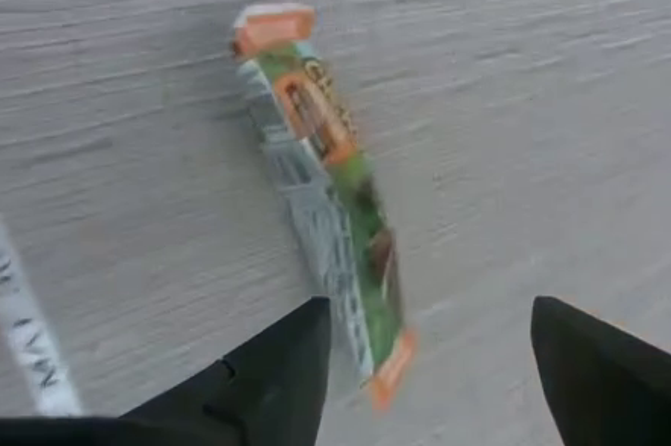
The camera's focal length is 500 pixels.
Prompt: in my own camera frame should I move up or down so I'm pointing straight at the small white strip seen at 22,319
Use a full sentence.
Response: Seen from the hand camera, aiming at the small white strip seen at 22,319 calls for a shift down.

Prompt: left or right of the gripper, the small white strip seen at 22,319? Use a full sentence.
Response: The small white strip seen at 22,319 lies to the gripper's left.

